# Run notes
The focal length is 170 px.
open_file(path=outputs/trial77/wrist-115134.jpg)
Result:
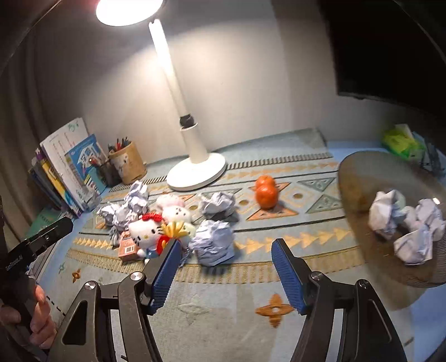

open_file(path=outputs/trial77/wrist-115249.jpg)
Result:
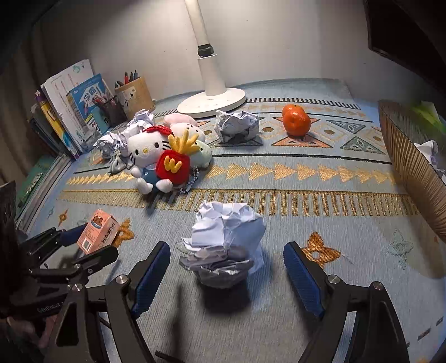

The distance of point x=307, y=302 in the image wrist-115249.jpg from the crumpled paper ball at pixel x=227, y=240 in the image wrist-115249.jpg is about 57 mm.
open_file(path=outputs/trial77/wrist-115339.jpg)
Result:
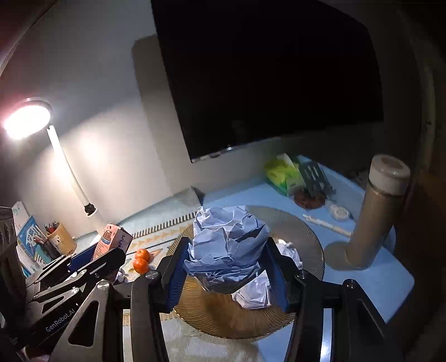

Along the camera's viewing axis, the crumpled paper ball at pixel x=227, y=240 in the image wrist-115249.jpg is 95 mm out.
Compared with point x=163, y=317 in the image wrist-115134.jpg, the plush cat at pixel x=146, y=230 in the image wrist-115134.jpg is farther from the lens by 58 mm.
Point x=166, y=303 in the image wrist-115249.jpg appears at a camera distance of 118 mm.
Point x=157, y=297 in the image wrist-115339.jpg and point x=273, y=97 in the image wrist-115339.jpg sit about 471 mm from each other.
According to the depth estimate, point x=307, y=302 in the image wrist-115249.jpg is 68 mm from the camera.
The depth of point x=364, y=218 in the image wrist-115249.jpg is 127 mm.
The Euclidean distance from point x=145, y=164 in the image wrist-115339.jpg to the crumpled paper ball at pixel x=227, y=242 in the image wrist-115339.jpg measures 474 mm.
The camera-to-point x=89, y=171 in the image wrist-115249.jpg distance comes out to 303 mm.
